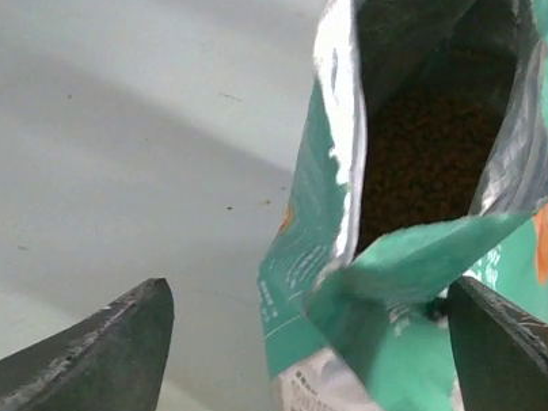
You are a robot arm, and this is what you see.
Estimate the camera's range to pixel <224, 270>. [m] No need to be exact. Number only.

0.50

Estimate the camera's range to pixel <162, 73>. [m] No need to be exact. Number only.

0.62

Estimate the camera's range to pixel <214, 357>. [m] No need to be exact. Number only.

0.46

Estimate the camera's range to pixel <248, 346>. [m] No need to be exact. Number only.

0.47

